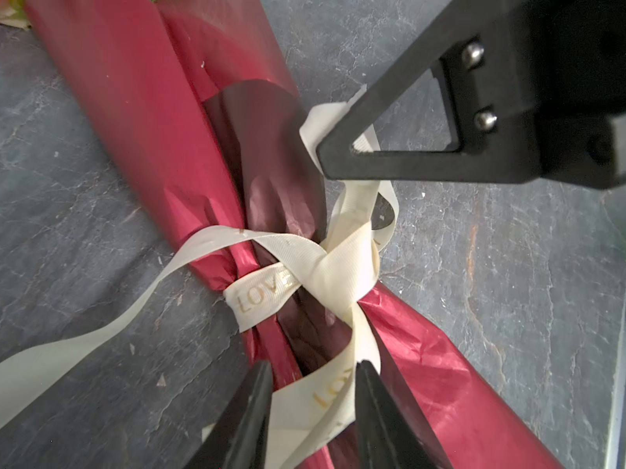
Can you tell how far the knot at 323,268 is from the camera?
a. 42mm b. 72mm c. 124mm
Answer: c.
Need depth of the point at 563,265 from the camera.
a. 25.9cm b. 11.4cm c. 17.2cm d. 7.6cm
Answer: a.
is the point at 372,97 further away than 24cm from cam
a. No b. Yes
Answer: a.
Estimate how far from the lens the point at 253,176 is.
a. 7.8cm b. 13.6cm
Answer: b.
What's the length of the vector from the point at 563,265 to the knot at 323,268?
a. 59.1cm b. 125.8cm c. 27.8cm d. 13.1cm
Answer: c.
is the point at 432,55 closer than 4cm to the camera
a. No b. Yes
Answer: a.
